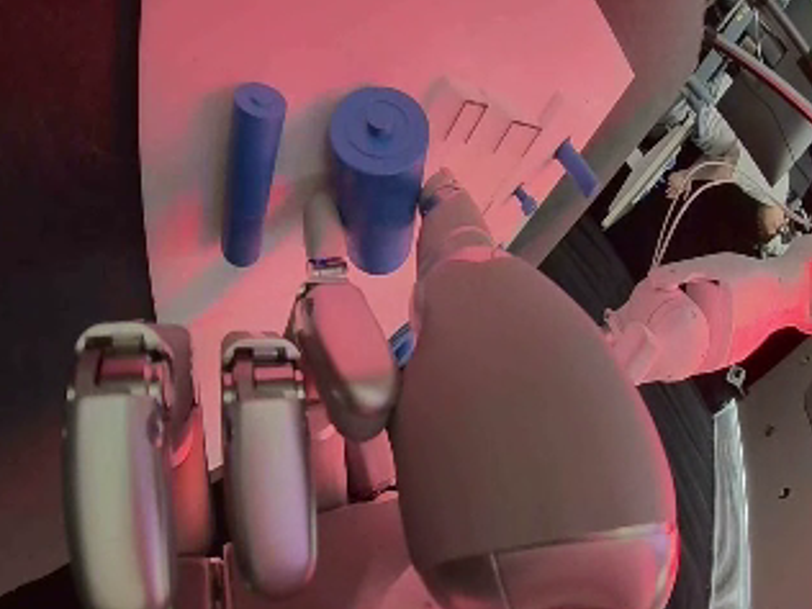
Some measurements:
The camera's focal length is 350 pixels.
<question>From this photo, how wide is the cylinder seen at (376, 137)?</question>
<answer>about 28 mm</answer>
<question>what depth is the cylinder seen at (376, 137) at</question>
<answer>about 104 mm</answer>
